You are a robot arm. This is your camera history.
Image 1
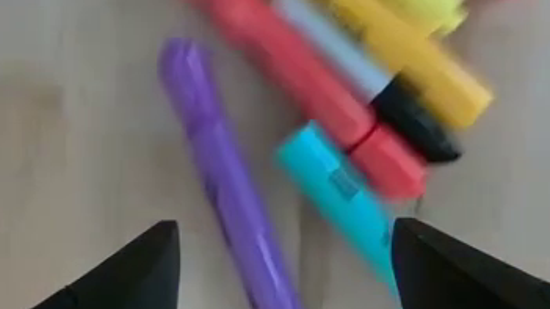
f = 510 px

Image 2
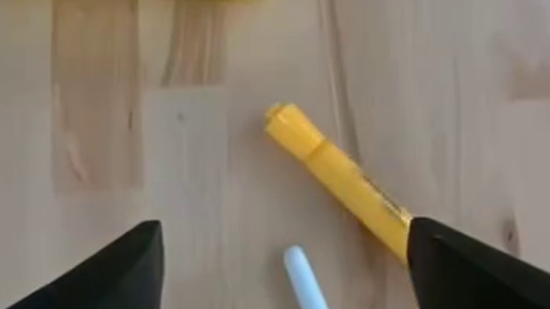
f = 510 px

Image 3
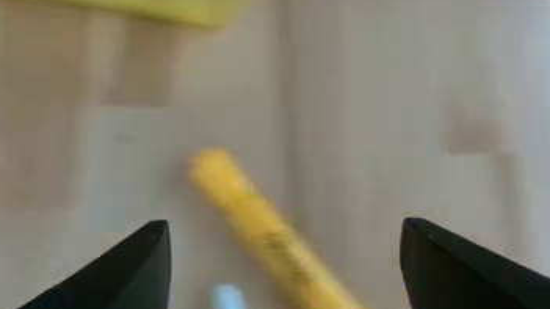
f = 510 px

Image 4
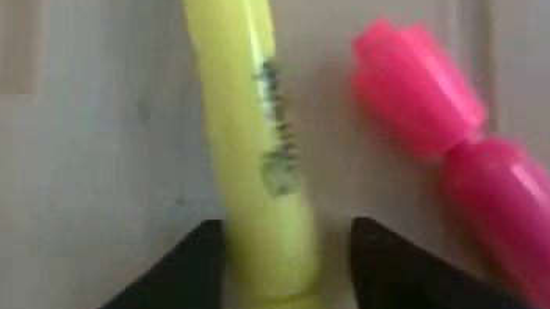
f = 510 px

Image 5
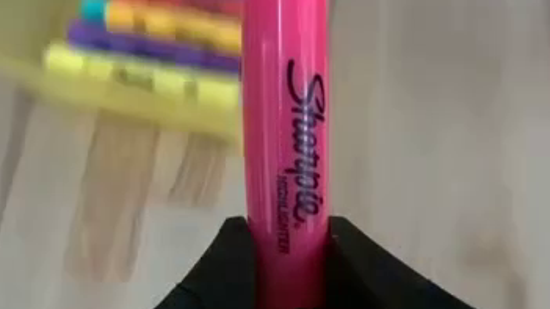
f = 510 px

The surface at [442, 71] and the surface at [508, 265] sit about 12.3 cm from each other.
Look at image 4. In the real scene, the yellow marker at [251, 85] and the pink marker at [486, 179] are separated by 4.6 cm, point to point.
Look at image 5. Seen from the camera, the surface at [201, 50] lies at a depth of 31.3 cm.
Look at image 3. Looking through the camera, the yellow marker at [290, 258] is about 22.1 cm away.
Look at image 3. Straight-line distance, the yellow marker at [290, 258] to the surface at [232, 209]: 3.3 cm.
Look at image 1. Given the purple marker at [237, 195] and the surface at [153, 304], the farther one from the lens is the purple marker at [237, 195].
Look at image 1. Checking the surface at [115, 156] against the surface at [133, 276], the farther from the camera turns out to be the surface at [115, 156].
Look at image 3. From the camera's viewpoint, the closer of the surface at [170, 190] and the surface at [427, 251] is the surface at [427, 251].
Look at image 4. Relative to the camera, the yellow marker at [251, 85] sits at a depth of 8.9 cm.
